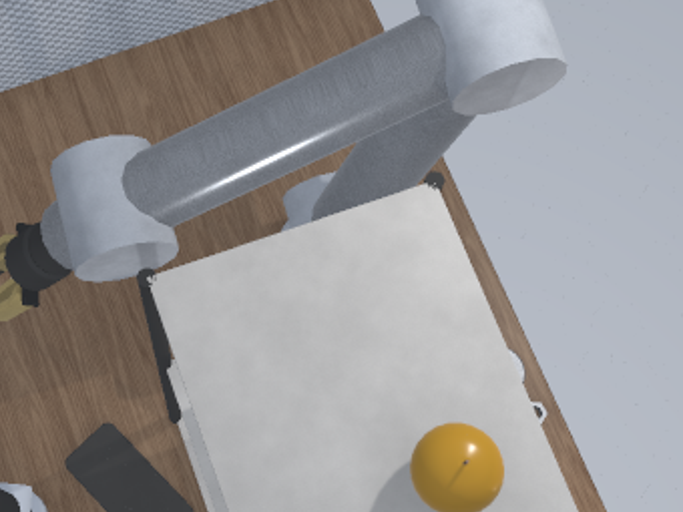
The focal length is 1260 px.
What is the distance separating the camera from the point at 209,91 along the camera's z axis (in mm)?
1657

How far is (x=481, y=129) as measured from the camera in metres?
2.694

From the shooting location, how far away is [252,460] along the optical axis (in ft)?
3.004

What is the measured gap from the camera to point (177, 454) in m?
1.512

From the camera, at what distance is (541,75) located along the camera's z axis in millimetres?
1057

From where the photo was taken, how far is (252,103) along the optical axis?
3.637ft

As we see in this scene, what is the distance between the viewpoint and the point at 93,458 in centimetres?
149.2

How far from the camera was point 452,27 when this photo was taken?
3.418ft

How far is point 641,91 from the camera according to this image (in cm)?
275.4
